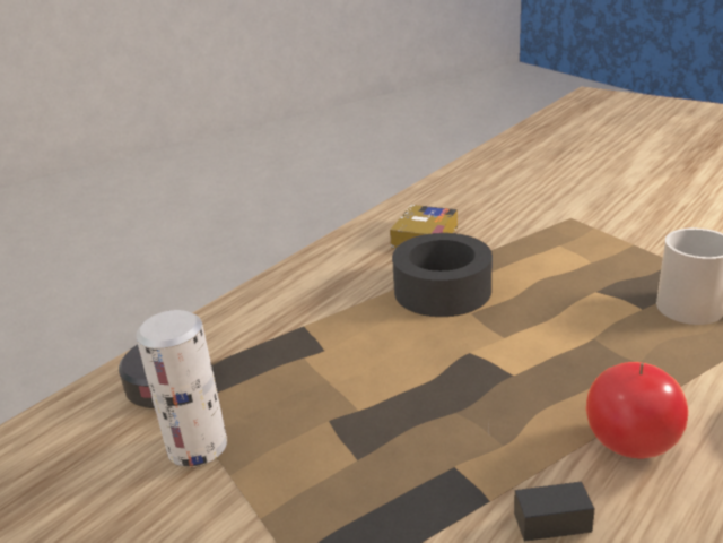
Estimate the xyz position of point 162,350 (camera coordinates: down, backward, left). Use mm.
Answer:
(62, -588, 157)

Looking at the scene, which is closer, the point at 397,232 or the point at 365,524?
the point at 365,524

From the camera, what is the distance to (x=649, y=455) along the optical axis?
59.6 cm

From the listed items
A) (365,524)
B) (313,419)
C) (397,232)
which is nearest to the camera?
(365,524)

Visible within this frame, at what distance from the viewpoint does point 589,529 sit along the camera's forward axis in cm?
55.8

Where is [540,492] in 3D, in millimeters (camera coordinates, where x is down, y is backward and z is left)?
(167, -565, -136)

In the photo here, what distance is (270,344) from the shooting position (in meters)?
0.810

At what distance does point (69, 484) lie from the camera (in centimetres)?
64.8

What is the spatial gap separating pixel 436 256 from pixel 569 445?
1.054 ft

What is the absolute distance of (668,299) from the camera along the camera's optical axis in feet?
2.594

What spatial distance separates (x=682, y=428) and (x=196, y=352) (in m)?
0.394

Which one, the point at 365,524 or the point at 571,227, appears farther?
the point at 571,227

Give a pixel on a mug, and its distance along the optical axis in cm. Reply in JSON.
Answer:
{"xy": [703, 278], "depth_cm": 75.6}

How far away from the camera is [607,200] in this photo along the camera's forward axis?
106.4 centimetres

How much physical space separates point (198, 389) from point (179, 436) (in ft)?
0.158

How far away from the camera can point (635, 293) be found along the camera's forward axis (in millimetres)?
844

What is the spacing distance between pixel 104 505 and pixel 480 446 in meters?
0.322

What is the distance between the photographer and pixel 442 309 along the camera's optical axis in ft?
2.711

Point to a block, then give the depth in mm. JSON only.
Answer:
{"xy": [554, 511], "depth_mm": 547}
